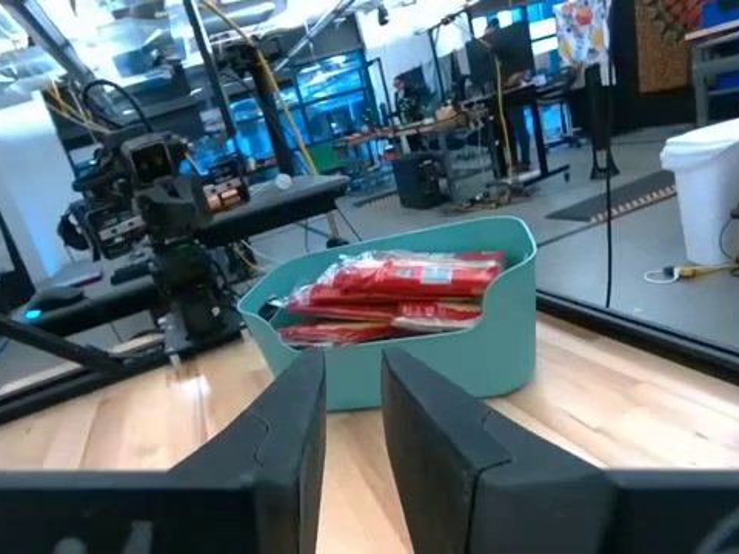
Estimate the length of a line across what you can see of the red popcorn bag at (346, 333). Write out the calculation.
True size ≈ 10.6 cm
Opposite edges: (279, 333), (396, 333)
Apparent size = 396 - 279 = 117 px
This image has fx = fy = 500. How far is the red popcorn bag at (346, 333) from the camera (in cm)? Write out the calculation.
Distance from the camera = focal length * true size / apparent size = 500 * 10.6 / 117 = 45.3 cm
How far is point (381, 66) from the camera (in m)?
5.01
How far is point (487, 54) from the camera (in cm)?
405.4
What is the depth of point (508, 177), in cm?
444.1
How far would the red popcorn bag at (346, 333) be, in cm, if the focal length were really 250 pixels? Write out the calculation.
Distance from the camera = focal length * true size / apparent size = 250 * 10.6 / 117 = 22.6 cm
